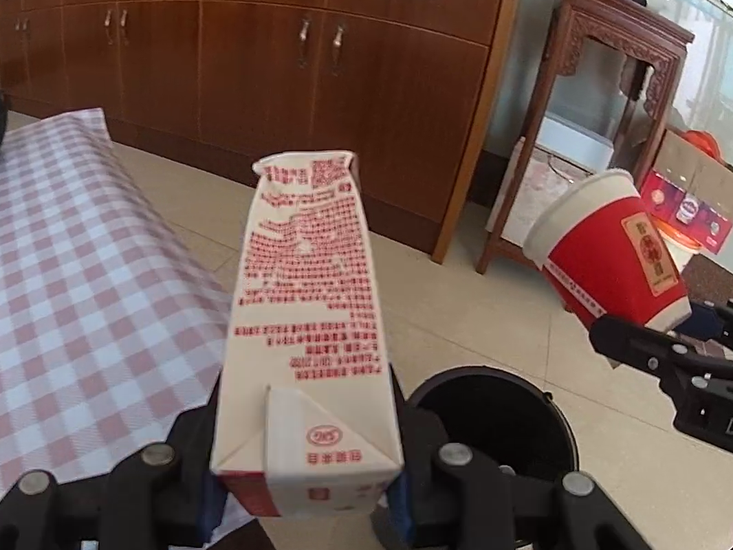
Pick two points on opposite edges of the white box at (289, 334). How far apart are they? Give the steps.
True size ≈ 3.7 cm
Edges: (227, 339), (382, 328)
Apparent size = √((382 - 227)² + (339 - 328)²) = 155 px
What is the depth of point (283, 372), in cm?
8.9
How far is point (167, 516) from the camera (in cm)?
6.0
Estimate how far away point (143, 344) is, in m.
0.217
